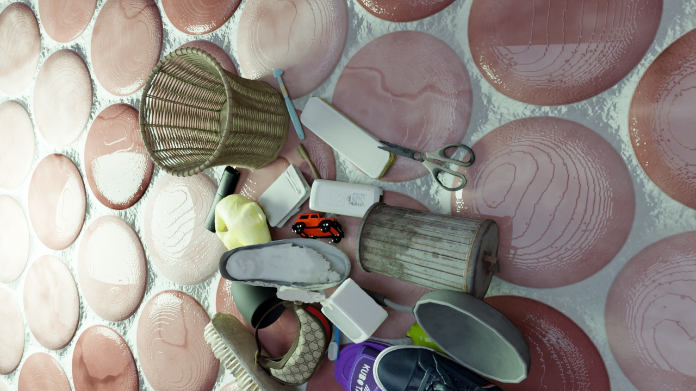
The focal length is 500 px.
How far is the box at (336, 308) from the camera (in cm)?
86.8
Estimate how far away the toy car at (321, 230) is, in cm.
93.9
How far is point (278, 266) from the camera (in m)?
0.904
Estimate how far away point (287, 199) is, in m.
0.977
